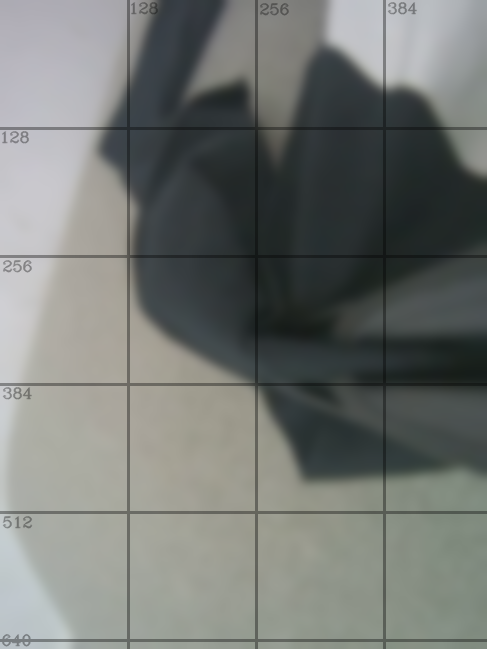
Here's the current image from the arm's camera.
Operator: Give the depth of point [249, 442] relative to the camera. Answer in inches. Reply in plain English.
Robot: The camera is 7.6 inches from point [249, 442].
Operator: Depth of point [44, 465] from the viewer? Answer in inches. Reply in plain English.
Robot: I'd estimate 12.9 inches.
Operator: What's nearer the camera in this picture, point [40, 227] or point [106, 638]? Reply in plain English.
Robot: Point [106, 638], by the look of it.
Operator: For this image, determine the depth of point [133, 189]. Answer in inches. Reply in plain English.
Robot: Roughly 10.3 inches from the viewpoint.
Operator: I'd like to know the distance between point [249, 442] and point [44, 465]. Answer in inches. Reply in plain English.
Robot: 9.4 inches or so.
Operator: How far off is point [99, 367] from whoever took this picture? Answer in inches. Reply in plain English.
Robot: It's about 11.0 inches away.
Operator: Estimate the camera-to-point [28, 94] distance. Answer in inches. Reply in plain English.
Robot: About 16.3 inches from the camera.
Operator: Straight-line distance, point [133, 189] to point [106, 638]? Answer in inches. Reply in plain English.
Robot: Estimated: 13.0 inches.
